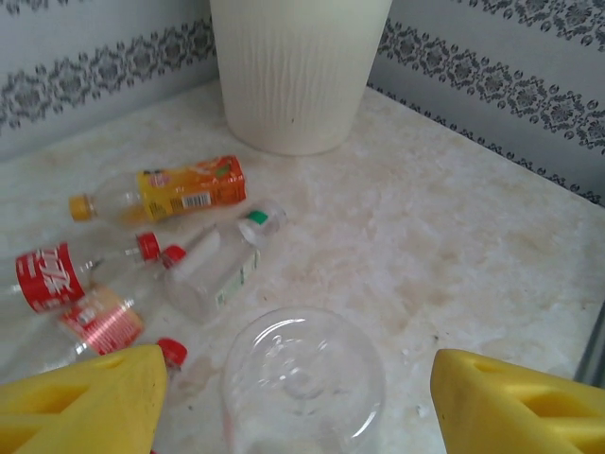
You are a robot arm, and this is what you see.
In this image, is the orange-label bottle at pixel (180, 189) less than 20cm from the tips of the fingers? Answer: No
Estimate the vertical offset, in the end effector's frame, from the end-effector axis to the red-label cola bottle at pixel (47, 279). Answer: Down 12.1cm
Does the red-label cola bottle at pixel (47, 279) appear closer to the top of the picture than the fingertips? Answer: Yes
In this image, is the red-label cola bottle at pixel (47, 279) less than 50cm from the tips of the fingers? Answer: Yes
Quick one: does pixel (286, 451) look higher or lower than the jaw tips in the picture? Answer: Lower
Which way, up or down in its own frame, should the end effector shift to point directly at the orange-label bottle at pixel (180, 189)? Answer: Down
